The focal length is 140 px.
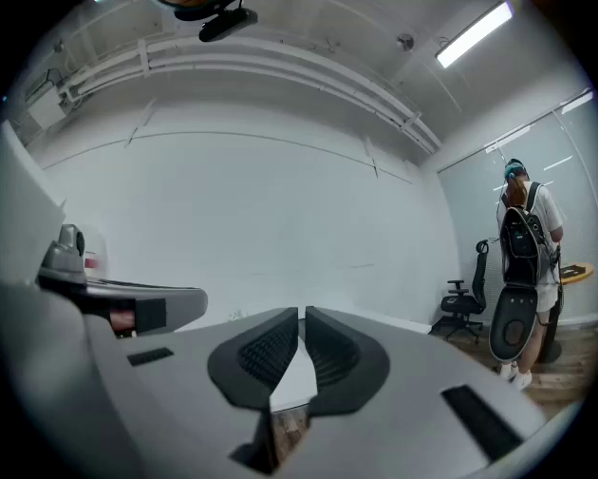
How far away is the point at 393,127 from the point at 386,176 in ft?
5.427

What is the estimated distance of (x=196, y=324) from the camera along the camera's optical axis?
2.065ft

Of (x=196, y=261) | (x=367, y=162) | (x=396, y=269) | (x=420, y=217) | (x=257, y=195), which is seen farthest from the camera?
(x=420, y=217)

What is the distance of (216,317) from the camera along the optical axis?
0.680 m

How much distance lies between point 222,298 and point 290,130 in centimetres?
139.9

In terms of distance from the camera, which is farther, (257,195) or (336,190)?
(336,190)

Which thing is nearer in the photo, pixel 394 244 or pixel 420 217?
pixel 394 244

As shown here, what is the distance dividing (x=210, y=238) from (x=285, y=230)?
45.3 centimetres

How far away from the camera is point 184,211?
2.326 ft

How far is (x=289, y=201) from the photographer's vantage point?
0.959m

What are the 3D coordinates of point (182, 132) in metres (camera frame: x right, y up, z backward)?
(-0.880, 0.802, -0.752)

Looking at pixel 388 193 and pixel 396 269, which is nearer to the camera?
pixel 396 269

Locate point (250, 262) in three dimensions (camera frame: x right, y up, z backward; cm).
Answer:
(-28.3, -13.5, -80.2)

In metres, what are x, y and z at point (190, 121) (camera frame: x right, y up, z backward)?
(-0.870, 0.938, -0.780)

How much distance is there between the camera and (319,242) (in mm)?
985

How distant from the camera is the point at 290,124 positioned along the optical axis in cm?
111.3

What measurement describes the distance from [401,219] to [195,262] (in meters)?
1.910

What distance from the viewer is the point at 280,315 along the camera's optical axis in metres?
0.094

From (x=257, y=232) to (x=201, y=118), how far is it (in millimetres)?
1079

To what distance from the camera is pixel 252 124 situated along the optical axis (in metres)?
0.968

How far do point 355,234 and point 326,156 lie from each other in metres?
0.740

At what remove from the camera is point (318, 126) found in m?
1.237

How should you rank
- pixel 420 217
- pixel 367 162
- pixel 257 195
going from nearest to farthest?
pixel 257 195, pixel 367 162, pixel 420 217
